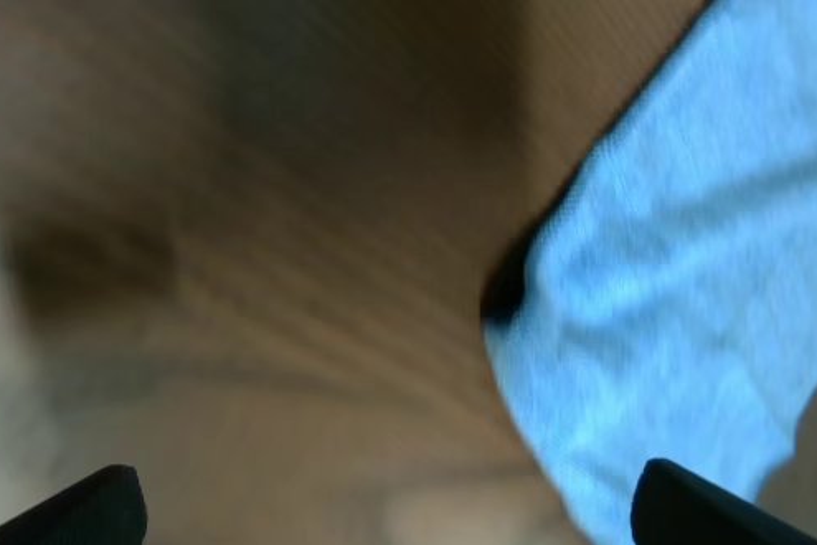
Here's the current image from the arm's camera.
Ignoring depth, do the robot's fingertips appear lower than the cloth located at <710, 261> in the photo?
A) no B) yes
B) yes
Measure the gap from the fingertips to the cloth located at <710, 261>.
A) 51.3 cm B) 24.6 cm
B) 24.6 cm
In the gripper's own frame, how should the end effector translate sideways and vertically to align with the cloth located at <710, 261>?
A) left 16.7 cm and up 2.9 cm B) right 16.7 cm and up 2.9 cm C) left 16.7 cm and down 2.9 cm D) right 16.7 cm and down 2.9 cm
D) right 16.7 cm and down 2.9 cm
